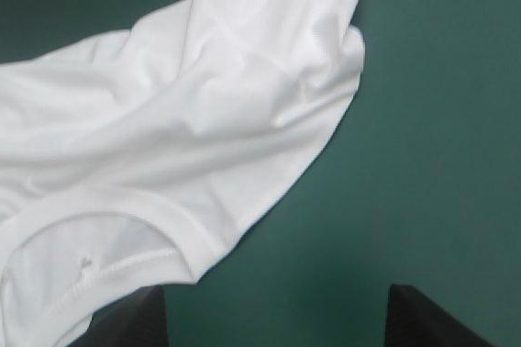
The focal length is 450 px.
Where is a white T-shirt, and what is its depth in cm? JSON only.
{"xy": [133, 149], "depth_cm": 34.4}
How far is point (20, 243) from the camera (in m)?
0.339
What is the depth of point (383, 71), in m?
0.346
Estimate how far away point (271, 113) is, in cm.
32.6
